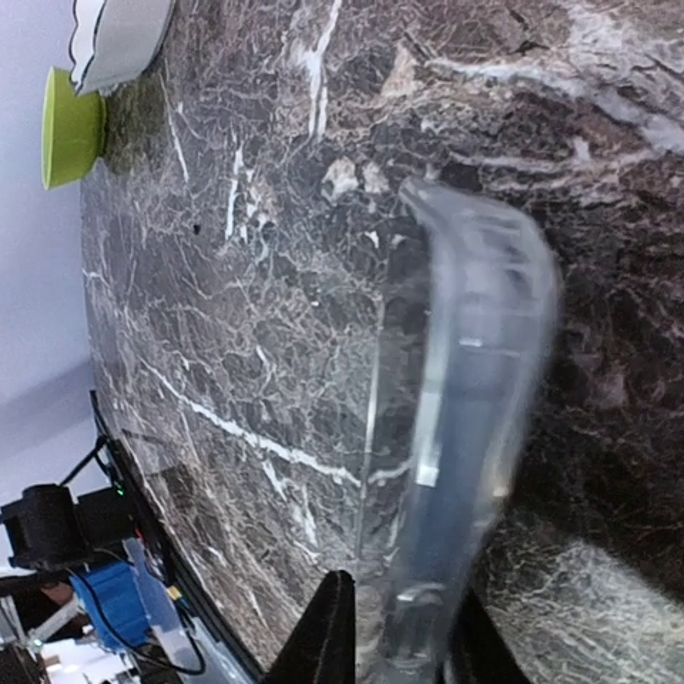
- the white scalloped bowl at column 118, row 34 offset from the jaw tips along pointing direction: 7.4 inches
- the green bowl at column 71, row 120 offset from the jaw tips along pointing direction: 11.3 inches
- offset from gripper axis to the green bowl at column 71, row 120: left by 10.1 inches / up by 4.6 inches
